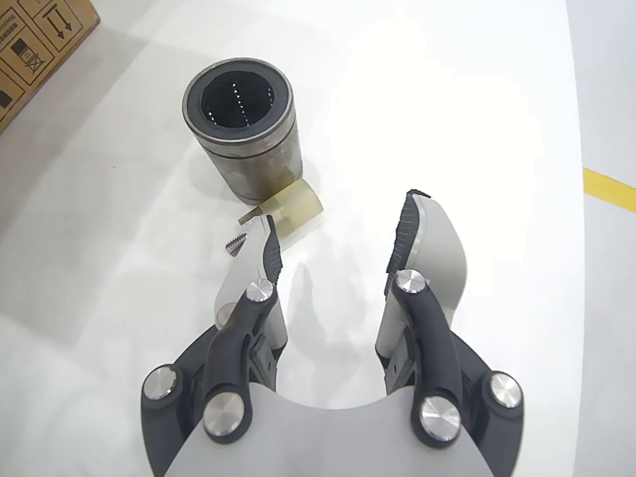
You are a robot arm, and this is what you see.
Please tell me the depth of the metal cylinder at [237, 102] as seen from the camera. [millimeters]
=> 154 mm
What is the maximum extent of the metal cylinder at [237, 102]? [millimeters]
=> 75 mm
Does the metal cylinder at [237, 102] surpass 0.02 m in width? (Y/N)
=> Y
